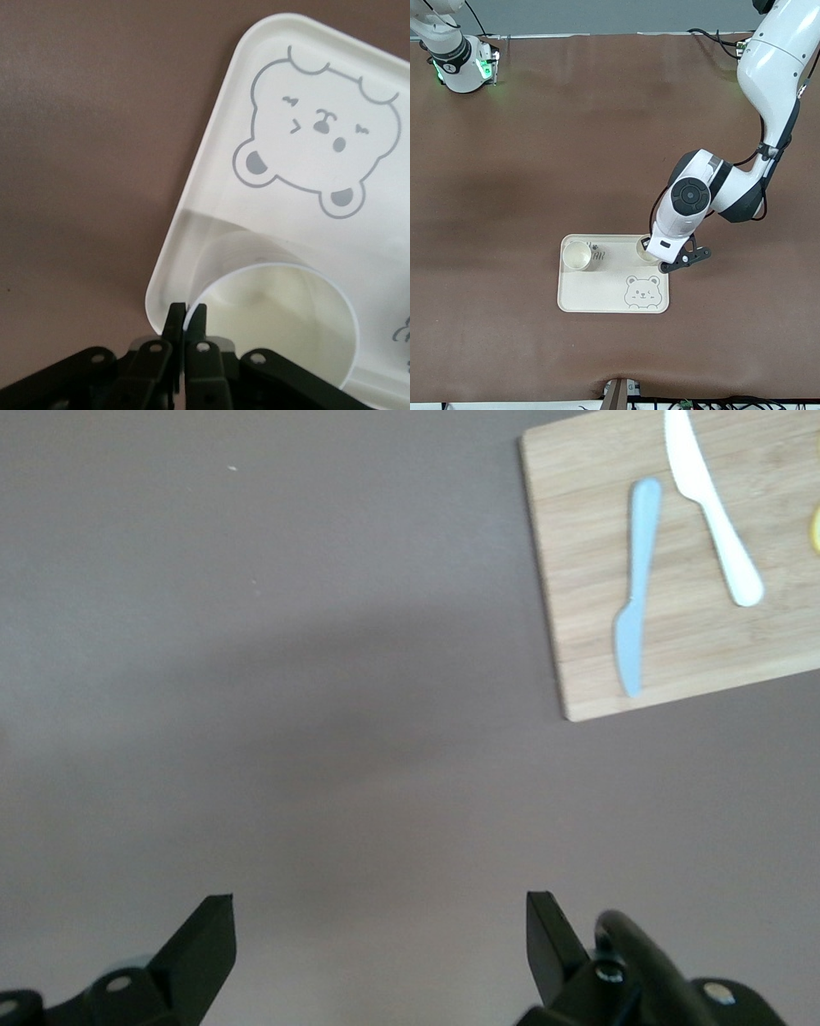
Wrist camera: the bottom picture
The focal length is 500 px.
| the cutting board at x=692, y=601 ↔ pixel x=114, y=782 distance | 54.7 cm |
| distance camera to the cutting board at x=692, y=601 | 41.3 cm |
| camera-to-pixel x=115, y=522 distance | 40.9 cm |
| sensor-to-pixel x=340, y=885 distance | 49.8 cm |
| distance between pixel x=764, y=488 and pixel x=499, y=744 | 29.4 cm |
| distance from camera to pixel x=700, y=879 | 49.1 cm |
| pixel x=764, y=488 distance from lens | 39.0 cm |
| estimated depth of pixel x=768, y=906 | 49.9 cm |
